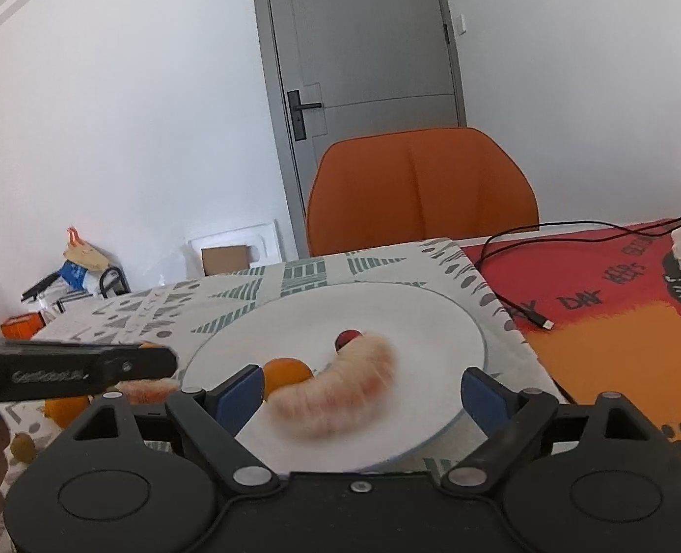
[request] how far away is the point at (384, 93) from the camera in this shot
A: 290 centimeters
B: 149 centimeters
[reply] B
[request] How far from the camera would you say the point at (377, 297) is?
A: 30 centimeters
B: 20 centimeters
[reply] A
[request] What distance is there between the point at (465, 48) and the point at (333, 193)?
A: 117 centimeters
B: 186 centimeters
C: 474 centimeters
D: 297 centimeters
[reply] A
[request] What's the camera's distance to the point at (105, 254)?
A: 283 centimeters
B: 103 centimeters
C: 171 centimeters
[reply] C
